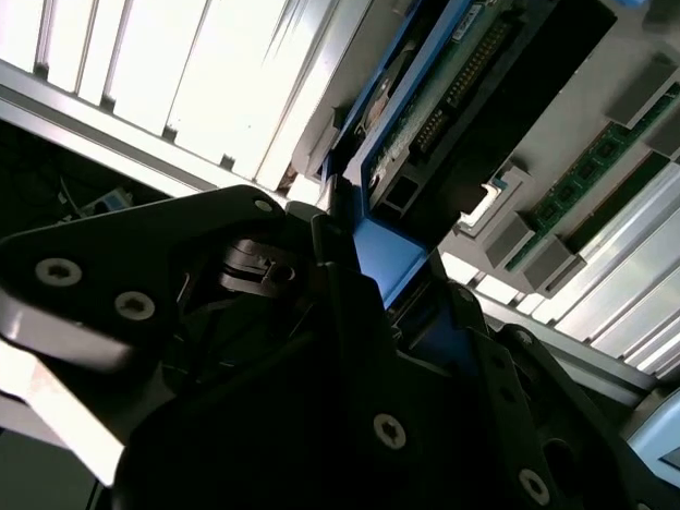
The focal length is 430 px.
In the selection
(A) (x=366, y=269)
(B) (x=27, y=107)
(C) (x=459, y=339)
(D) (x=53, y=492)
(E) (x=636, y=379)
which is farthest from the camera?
(D) (x=53, y=492)

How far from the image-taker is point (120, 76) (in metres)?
0.254

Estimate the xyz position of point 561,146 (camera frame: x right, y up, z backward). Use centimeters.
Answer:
(13.7, 6.7, -26.5)

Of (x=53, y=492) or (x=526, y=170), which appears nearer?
(x=526, y=170)

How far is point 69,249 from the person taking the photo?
0.235ft

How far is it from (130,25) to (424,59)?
0.190 m

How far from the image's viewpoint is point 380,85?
20.1cm

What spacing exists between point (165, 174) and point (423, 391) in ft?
0.832

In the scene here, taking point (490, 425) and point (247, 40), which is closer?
point (490, 425)

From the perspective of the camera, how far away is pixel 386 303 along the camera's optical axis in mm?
133

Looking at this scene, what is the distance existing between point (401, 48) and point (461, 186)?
115mm

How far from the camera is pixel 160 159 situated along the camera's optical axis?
0.282 meters

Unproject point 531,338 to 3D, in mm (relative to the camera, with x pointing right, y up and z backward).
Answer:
(54, -24, -121)

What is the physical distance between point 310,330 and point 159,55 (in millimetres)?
227

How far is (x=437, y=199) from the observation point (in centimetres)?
11.7

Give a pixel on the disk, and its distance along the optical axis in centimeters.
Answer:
(459,81), 10.9 centimeters

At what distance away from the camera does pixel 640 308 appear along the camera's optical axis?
0.338 m

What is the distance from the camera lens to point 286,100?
0.260 metres
